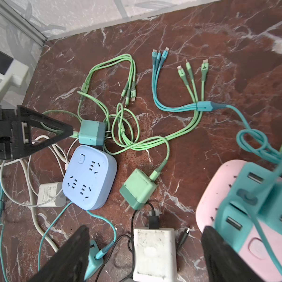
sideways alignment to the teal plug at x=92, y=132: Left by 0.092 meters.
fingertips to the blue socket at x=89, y=178: 0.212 meters.
Euclidean distance to the white adapter at x=154, y=252 from fingertips: 0.138 meters.
the teal plug at x=92, y=132 approach-axis distance ahead of gripper: 0.210 meters.
